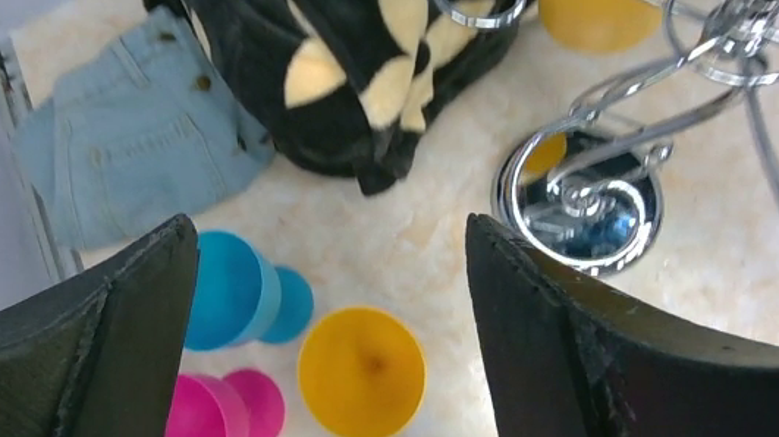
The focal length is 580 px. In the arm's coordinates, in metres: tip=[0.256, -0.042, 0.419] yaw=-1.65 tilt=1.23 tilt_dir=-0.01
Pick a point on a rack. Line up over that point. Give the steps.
Rack: pixel (593, 213)
Spot straight below the gripper: (430, 328)
Gap right in the image ≈ 0.149 m
Gap up in the image ≈ 0.094 m
Image right, in the arm's axes = (cos(yaw), sin(yaw)) = (cos(-1.65), sin(-1.65)) = (-0.079, -0.997)
Image up, in the arm's axes = (-sin(yaw), cos(yaw)) = (0.997, -0.079)
Move = gap right × image right + gap up × image up = 0.149 × (-0.079, -0.997) + 0.094 × (0.997, -0.079) = (0.082, -0.156) m
New position = tip + move = (0.256, -0.042) + (0.082, -0.156) = (0.338, -0.198) m
Distance to move = √(0.082² + (-0.156)²) = 0.176 m
Lined up already (within 0.02 m)? 0.176 ≥ 0.02, so no
